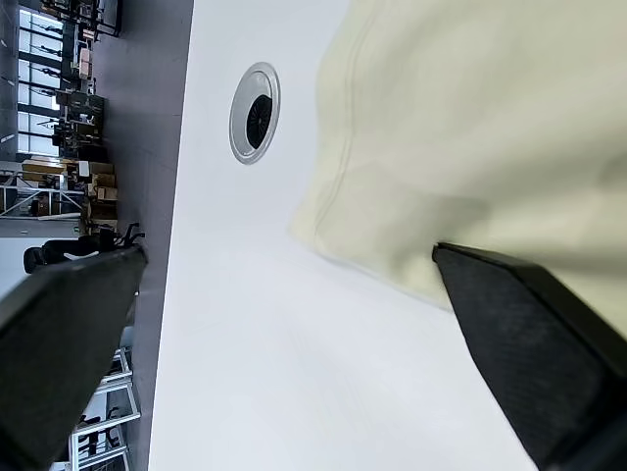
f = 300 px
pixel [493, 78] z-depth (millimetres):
105
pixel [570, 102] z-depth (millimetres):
88
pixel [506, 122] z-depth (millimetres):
102
